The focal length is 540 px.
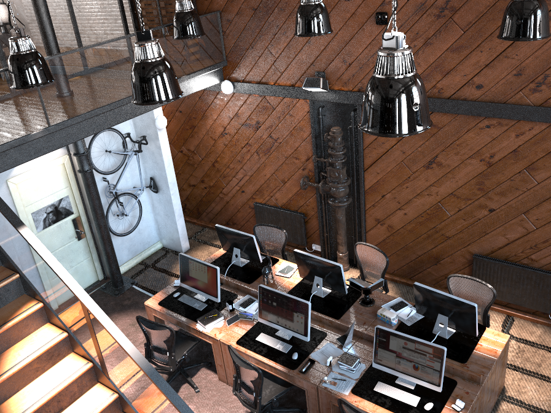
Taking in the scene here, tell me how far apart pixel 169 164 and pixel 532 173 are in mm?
5388

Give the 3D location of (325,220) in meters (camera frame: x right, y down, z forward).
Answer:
(0.79, 0.22, 8.62)

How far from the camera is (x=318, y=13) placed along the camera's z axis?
595 centimetres

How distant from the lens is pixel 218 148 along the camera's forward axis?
9335mm

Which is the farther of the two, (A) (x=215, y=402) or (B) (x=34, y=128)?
(A) (x=215, y=402)

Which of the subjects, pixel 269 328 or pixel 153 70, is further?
pixel 269 328

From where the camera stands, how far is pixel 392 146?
736 centimetres

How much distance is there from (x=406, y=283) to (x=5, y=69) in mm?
5973

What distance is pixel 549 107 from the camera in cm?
597

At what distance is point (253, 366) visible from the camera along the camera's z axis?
5.52m

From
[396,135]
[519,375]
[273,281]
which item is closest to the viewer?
[396,135]

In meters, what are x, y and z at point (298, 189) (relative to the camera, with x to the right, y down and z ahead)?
(0.36, -0.27, 8.68)

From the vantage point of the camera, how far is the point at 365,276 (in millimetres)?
7576

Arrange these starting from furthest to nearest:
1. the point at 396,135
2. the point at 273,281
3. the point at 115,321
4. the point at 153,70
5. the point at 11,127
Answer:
the point at 115,321, the point at 273,281, the point at 11,127, the point at 153,70, the point at 396,135

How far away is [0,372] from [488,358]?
463cm

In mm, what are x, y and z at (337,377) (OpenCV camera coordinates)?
(643, 1777, 5682)

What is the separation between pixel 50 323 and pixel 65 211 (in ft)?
12.4

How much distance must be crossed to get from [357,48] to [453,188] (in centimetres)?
219

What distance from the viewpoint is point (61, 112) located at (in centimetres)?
627

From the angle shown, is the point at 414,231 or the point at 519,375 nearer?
the point at 519,375

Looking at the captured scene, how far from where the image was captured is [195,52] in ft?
25.7

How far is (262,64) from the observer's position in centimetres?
802

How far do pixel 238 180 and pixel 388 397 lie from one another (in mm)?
4968
